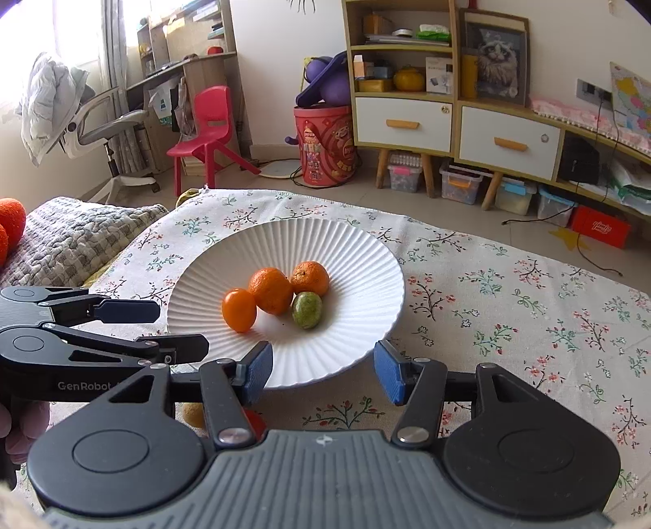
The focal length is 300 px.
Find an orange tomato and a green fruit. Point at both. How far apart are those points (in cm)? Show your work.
Orange tomato: at (238, 309), depth: about 24.9 cm
Green fruit: at (306, 307), depth: about 25.3 cm
Difference in the image plane: about 5.7 cm
Depth difference = 25.3 - 24.9 = 0.4 cm
Distance = sqrt(difference in the image plane^2 + depth difference^2) = sqrt(5.7^2 + 0.4^2) = 5.7 cm
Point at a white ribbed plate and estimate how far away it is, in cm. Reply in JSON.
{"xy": [362, 304], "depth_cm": 25.6}
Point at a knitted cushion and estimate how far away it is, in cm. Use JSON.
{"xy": [71, 237], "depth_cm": 36.6}
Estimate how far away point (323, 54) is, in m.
1.133
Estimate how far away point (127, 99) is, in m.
1.483
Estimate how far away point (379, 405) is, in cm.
20.6
